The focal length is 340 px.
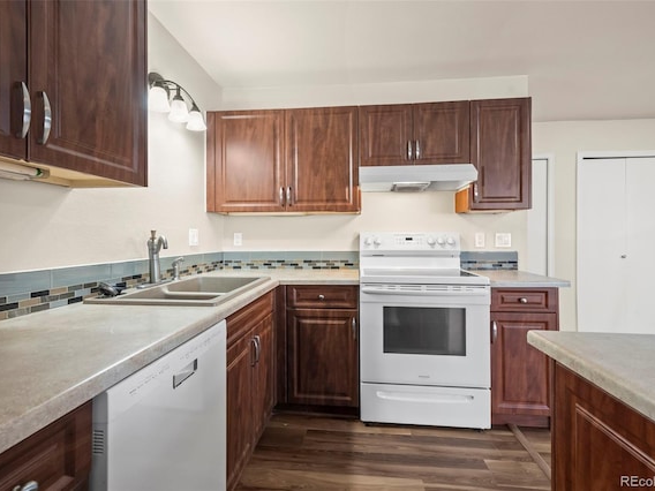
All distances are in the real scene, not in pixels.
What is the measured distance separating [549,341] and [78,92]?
1456 mm

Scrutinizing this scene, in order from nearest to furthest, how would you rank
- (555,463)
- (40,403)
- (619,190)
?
(40,403)
(555,463)
(619,190)

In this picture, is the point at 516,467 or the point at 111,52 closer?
the point at 111,52

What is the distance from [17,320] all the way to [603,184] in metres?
4.65

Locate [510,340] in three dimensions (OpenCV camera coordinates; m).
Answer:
(1.12, 0.58, 2.09)

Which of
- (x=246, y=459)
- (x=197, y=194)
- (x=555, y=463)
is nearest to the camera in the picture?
(x=555, y=463)

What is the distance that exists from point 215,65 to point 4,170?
5.84 feet

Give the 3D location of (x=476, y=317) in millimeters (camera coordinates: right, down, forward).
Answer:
(901, 435, 2056)

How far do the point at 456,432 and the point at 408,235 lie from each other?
1.34m

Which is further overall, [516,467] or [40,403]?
[516,467]

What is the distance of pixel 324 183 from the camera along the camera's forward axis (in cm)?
249

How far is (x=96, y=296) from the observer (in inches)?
57.3

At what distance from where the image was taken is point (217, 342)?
48.8 inches

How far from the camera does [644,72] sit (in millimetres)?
2529

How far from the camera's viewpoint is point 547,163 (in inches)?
140

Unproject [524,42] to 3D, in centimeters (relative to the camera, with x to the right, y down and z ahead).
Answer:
(124, -129, 215)

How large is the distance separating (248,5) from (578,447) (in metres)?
2.25

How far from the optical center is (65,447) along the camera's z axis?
0.62m

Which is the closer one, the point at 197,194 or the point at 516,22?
the point at 516,22

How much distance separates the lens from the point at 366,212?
2769mm

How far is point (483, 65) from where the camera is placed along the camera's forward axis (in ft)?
8.00

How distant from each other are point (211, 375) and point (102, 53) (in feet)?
3.63

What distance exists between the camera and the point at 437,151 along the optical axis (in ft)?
7.90
